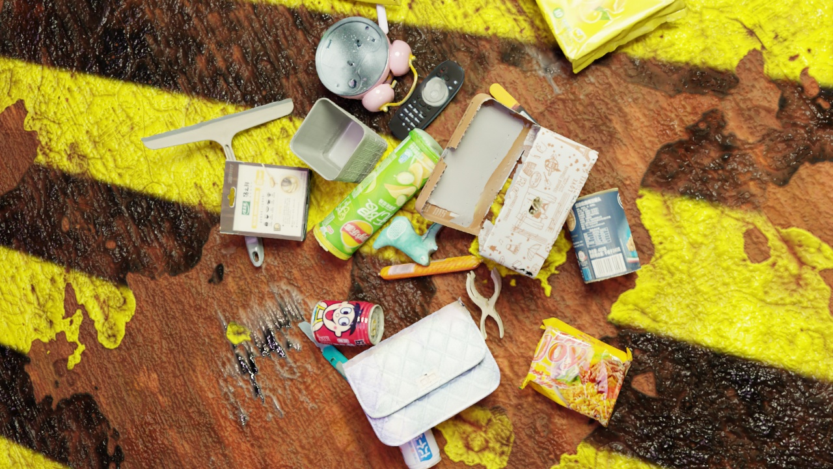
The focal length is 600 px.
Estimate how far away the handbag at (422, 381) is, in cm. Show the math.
Endpoints: (363, 410), (485, 341)
Real size ≈ 19.2 cm
Apparent size = √((485 − 363)² + (410 − 341)²) = 140 px
Depth = focal length × real size ÷ apparent size = 600 × 19.2 ÷ 140 = 82.3 cm
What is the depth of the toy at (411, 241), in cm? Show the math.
Endpoints: (381, 231), (437, 249)
Real size ≈ 8.6 cm
Apparent size = √((437 − 381)² + (249 − 231)²) = 59 px
Depth = focal length × real size ÷ apparent size = 600 × 8.6 ÷ 59 = 87.5 cm
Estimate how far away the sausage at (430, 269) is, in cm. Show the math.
Endpoints: (379, 274), (481, 260)
Real size ≈ 15.1 cm
Apparent size = √((481 − 379)² + (274 − 260)²) = 103 px
Depth = focal length × real size ÷ apparent size = 600 × 15.1 ÷ 103 = 88.0 cm
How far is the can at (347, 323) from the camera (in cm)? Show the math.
Endpoints: (310, 322), (384, 324)
Real size ≈ 11.1 cm
Apparent size = √((384 − 310)² + (324 − 322)²) = 74 px
Depth = focal length × real size ÷ apparent size = 600 × 11.1 ÷ 74 = 90.0 cm
